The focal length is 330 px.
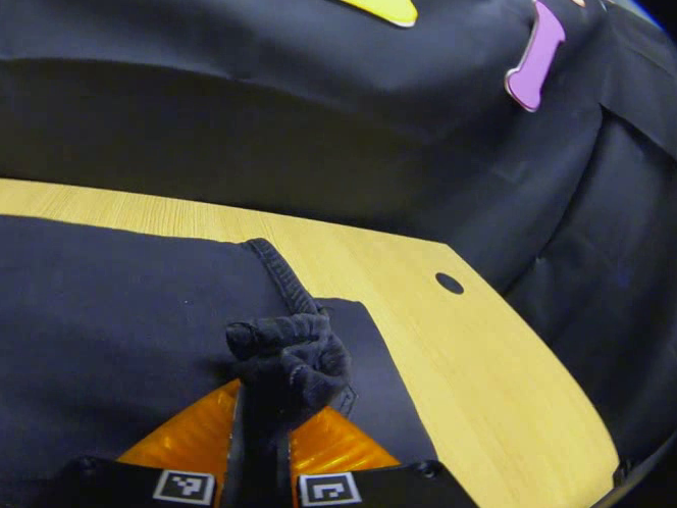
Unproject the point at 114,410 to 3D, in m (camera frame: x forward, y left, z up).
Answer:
(0.108, 0.099, -0.084)

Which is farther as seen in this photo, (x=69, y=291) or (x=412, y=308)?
(x=412, y=308)

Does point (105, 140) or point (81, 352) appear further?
point (105, 140)

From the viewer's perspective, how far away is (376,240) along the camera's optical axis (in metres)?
0.476

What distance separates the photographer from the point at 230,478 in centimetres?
6.6

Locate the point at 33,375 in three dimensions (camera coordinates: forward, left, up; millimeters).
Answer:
(96, 146, -70)

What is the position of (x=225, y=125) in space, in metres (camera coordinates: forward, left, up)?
(0.291, 0.108, 0.148)

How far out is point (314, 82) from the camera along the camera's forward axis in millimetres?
299

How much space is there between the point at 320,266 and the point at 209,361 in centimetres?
20.1

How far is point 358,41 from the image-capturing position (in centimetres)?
28.3

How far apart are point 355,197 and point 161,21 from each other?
333mm

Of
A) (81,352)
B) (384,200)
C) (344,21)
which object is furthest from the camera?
(384,200)

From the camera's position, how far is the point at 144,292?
18.8 centimetres

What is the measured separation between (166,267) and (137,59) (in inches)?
8.67

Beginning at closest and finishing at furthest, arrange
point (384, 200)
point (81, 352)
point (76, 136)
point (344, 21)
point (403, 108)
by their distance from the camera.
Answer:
point (81, 352) → point (76, 136) → point (344, 21) → point (403, 108) → point (384, 200)

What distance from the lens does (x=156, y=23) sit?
187 mm

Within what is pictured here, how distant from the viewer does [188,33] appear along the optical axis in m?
0.207

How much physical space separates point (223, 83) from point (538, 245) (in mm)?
713

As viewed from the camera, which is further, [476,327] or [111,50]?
[476,327]

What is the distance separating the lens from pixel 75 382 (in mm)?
109

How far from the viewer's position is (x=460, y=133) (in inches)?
17.18

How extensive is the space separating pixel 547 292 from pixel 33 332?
2.641ft

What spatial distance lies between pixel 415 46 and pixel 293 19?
0.154 metres
